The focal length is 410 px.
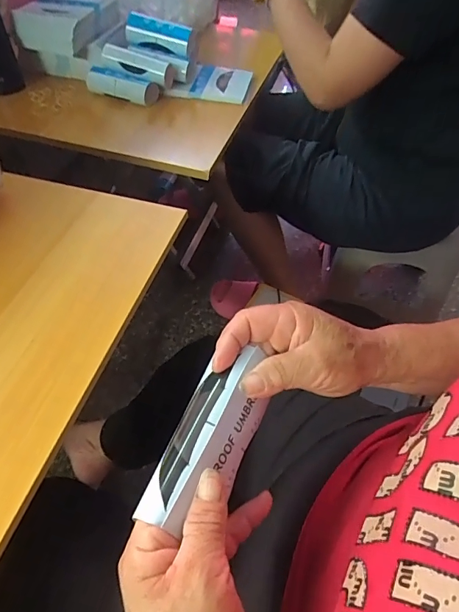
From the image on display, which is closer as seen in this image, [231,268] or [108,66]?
[108,66]

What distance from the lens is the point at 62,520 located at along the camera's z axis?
0.509 meters

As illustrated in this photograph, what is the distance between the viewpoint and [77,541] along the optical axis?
0.500 metres

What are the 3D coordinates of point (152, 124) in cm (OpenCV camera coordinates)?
(-15.0, -35.5, 80.2)

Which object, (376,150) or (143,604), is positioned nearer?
(143,604)

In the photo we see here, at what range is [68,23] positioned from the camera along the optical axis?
67.4cm

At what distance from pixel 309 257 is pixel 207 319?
0.423 meters

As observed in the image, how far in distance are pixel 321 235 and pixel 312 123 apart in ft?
0.816

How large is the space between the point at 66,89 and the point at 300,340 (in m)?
0.739

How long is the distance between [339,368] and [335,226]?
63.6cm

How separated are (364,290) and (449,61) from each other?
697 millimetres

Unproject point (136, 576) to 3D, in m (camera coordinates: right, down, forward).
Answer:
(-0.043, 0.126, 0.191)

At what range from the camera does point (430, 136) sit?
67.2 centimetres

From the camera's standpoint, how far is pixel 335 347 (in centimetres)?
25.9

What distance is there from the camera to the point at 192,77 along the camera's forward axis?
0.825m

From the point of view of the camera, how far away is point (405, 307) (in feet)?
3.793

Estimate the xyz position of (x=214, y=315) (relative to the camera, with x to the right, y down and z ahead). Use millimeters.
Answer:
(-41, 27, 1113)

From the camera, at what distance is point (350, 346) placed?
0.265m

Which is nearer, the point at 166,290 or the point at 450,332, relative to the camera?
the point at 450,332

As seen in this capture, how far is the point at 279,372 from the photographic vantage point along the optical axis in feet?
0.829

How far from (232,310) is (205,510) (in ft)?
2.907

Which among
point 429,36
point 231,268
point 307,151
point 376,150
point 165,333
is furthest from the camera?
point 231,268

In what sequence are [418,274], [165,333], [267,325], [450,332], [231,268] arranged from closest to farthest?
[267,325], [450,332], [165,333], [418,274], [231,268]
